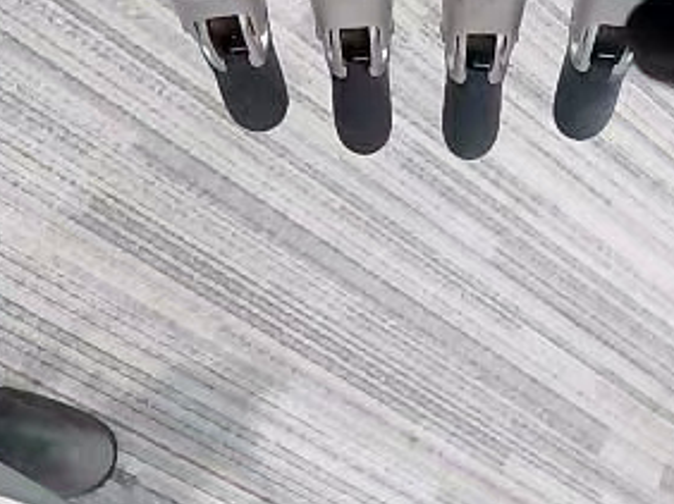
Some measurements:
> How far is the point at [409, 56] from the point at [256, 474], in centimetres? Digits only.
40.5
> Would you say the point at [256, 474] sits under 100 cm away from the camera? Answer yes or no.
yes
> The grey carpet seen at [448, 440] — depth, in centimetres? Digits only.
65.4
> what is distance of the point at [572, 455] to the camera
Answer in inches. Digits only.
27.2
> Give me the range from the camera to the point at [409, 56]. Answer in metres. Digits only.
0.701
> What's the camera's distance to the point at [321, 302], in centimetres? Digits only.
64.2
